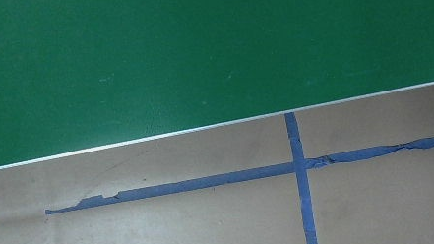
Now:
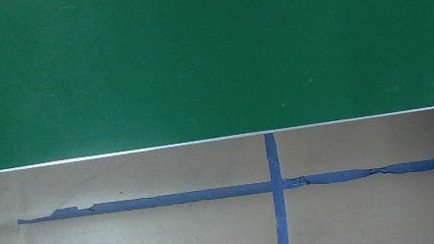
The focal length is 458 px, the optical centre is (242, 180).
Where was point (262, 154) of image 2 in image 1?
[283, 135]
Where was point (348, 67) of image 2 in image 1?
[369, 40]
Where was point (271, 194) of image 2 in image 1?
[294, 174]
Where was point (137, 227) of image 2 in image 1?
[162, 213]
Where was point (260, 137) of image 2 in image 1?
[279, 117]
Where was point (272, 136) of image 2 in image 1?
[292, 116]
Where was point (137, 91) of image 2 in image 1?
[155, 76]
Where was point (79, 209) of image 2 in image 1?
[104, 197]
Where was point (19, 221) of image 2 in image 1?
[47, 212]
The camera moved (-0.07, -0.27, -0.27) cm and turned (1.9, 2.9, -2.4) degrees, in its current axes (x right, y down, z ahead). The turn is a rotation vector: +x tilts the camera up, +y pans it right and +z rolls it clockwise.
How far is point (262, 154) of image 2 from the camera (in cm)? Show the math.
Same point in image 1: (283, 135)
Lens distortion: small
Corrected for the turn = (283, 135) rotated by (-1.9, -2.9, 2.4) degrees = (261, 152)
Shift in y = 152 - 154 = -2 px, too small to triangulate
Depth by eye ≈ 42.7 cm
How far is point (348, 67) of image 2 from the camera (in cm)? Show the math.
Same point in image 1: (369, 40)
Lens distortion: small
Corrected for the turn = (369, 40) rotated by (-1.9, -2.9, 2.4) degrees = (349, 63)
Shift in y = 63 - 67 = -4 px, too small to triangulate
Depth by eye ≈ 35.2 cm
